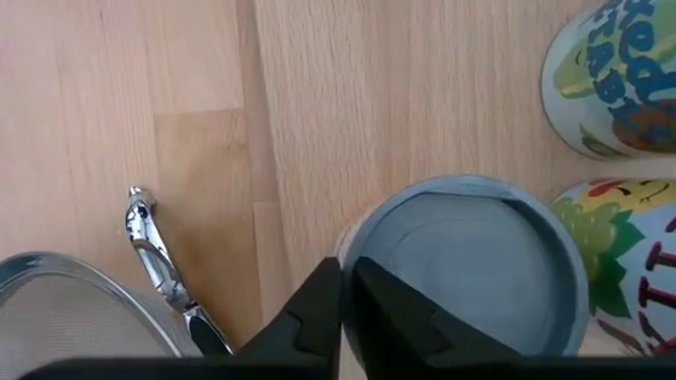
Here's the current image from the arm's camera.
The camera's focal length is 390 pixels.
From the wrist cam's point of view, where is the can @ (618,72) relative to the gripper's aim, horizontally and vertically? right by 8.4 cm, up by 5.6 cm
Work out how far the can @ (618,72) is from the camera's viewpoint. around 11.7 cm
